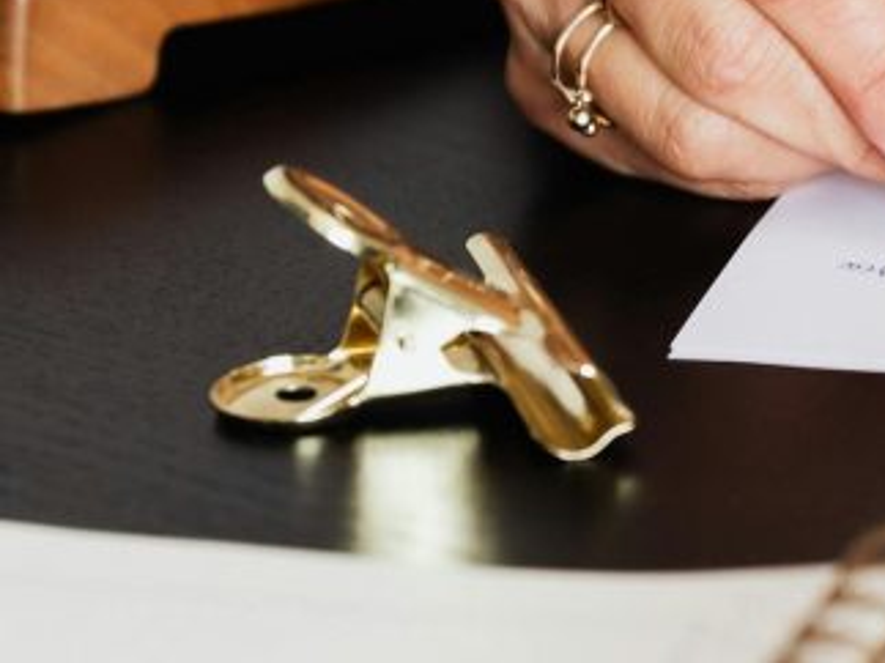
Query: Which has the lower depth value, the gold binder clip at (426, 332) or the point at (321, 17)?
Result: The gold binder clip at (426, 332)
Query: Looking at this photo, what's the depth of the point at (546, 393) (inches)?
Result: 19.6in
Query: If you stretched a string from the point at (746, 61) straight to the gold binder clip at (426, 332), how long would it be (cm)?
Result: 7.8cm
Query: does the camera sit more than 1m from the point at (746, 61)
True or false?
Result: False
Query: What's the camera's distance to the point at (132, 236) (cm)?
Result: 55.8cm
